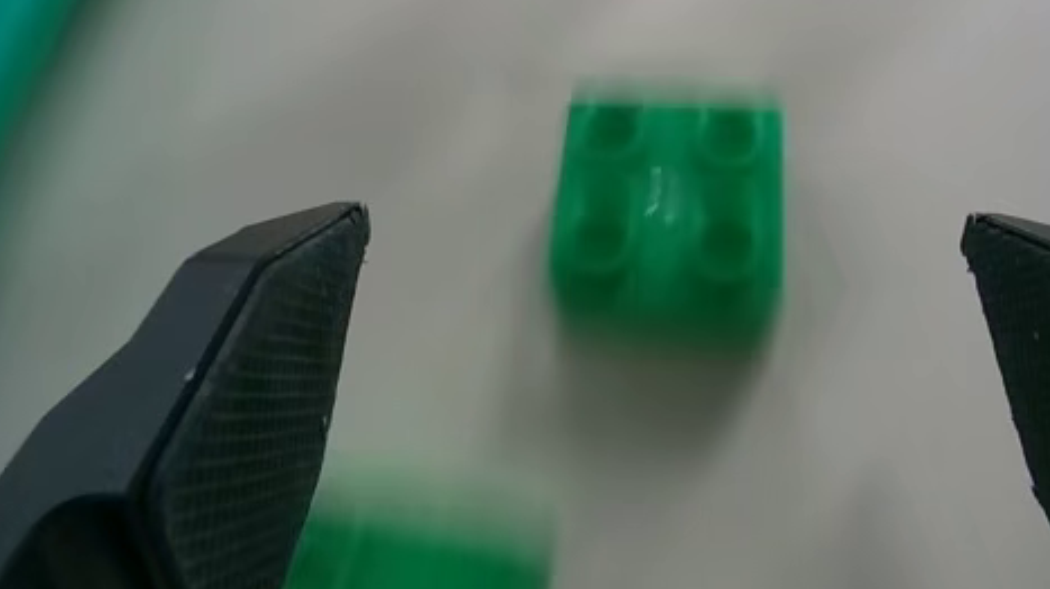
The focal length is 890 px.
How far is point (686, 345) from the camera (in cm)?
13.6
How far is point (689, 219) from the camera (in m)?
0.132
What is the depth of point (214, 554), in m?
0.063
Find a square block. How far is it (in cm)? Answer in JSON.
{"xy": [666, 212], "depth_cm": 13.3}
